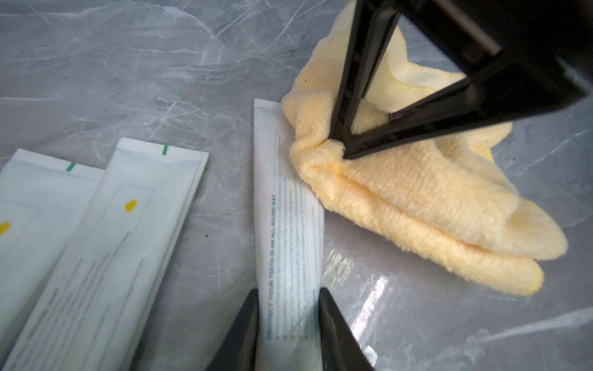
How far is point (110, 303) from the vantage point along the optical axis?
91 mm

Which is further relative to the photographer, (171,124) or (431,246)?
(171,124)

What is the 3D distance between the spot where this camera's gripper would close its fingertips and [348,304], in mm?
32

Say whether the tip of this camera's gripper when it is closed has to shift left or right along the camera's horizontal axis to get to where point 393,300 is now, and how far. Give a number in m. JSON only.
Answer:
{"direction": "right", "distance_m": 0.054}

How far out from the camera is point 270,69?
0.158 metres

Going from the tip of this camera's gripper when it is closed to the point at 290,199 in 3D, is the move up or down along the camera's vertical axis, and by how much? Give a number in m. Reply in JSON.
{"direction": "up", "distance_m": 0.043}

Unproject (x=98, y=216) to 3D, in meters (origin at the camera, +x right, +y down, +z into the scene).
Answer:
(-0.096, 0.015, 0.102)

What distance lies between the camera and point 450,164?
3.44 inches

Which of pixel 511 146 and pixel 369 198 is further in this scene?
pixel 511 146

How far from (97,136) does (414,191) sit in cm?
16.9

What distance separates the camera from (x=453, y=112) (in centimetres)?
6.7

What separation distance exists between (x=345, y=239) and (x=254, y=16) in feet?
0.612

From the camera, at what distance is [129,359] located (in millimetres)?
85

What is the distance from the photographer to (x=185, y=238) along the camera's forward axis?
10.6cm

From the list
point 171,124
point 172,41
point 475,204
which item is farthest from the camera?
point 172,41

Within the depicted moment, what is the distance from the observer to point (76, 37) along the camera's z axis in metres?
0.143

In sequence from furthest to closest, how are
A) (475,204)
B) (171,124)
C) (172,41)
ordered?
(172,41), (171,124), (475,204)

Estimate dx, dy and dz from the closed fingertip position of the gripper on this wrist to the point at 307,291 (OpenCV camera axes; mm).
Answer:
(6, -8, -10)

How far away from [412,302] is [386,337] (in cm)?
2.3

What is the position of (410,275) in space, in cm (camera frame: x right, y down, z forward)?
(6.7, 4.9, 11.7)

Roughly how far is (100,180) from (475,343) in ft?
0.703

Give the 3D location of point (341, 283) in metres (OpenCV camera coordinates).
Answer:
(0.026, 0.050, 0.110)

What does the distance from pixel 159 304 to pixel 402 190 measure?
0.119 meters

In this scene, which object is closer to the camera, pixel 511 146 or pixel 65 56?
pixel 65 56

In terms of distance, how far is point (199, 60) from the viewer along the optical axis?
0.151 meters

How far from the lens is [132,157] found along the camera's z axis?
11.6cm
